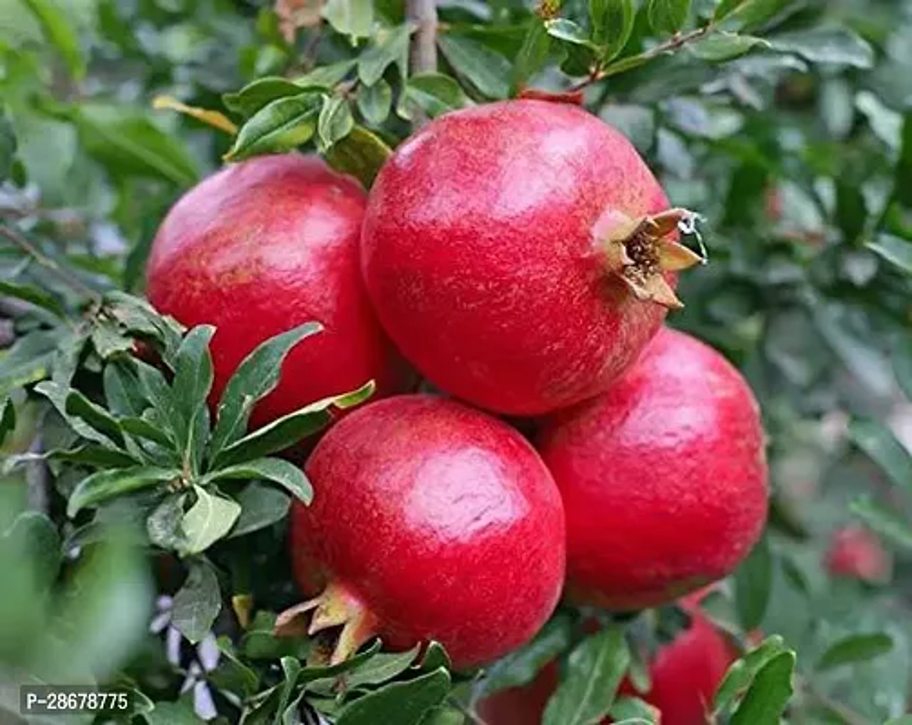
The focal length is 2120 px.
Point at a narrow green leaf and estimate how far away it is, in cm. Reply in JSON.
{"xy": [291, 428], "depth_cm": 57.7}
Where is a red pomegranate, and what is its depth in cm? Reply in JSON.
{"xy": [521, 254], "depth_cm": 58.2}
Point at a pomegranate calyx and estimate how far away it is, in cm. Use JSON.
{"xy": [648, 252], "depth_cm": 59.1}
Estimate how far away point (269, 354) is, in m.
0.58
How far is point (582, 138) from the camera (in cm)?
59.6
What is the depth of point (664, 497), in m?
0.64
